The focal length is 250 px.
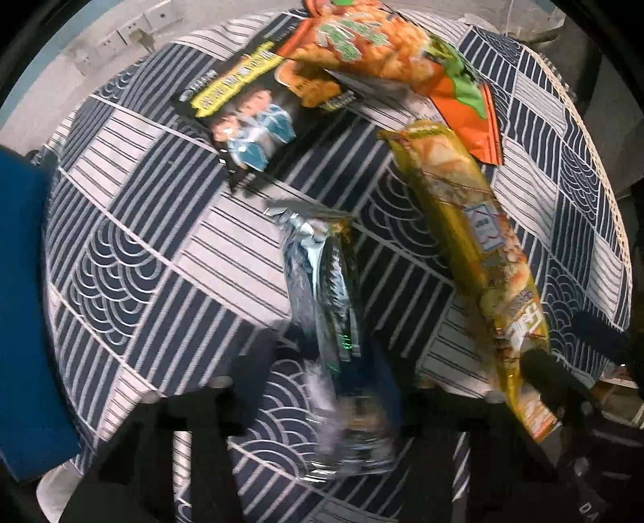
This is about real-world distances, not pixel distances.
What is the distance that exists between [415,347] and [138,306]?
157mm

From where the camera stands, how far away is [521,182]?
0.14 m

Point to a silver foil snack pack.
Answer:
(322, 305)

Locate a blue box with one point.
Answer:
(24,314)

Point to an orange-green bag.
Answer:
(382,52)

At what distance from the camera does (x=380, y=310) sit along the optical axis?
12.0 cm

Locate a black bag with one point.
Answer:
[241, 117]

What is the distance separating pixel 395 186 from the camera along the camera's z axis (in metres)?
0.13

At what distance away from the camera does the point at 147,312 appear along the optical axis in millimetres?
114

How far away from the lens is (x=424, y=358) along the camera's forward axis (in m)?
0.12

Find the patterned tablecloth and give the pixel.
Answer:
[160, 257]

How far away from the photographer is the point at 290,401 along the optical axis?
114 mm

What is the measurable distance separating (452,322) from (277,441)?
117mm

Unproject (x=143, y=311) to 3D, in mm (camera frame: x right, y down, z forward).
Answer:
(-102, 23, 114)

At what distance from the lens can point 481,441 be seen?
46mm

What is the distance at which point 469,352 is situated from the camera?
119 millimetres

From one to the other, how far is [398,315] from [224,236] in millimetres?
98

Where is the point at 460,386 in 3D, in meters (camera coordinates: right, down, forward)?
(0.083, 0.068, 0.118)
